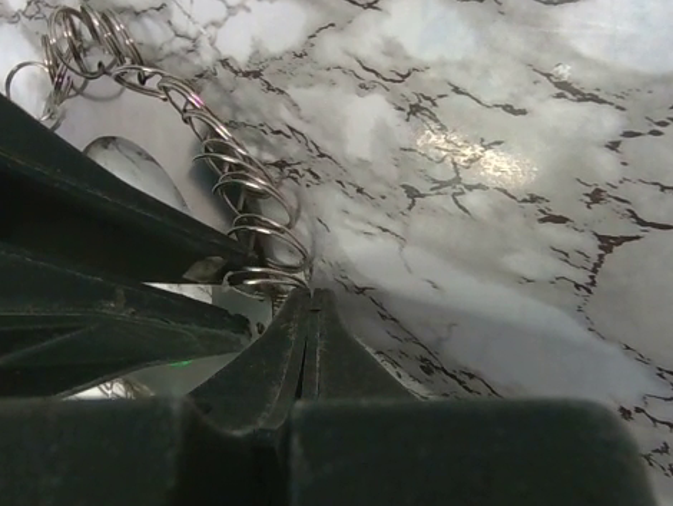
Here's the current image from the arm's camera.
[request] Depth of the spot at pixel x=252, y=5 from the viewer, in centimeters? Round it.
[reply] approx. 14 centimeters
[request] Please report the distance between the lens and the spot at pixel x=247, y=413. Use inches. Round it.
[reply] approx. 3 inches
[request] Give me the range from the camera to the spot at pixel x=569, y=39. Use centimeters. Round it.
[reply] approx. 9 centimeters
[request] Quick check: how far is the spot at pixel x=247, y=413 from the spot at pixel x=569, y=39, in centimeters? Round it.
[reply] approx. 8 centimeters
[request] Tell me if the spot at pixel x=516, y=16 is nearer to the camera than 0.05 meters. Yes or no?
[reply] no
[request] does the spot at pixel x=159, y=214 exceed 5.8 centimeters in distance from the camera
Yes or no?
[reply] yes
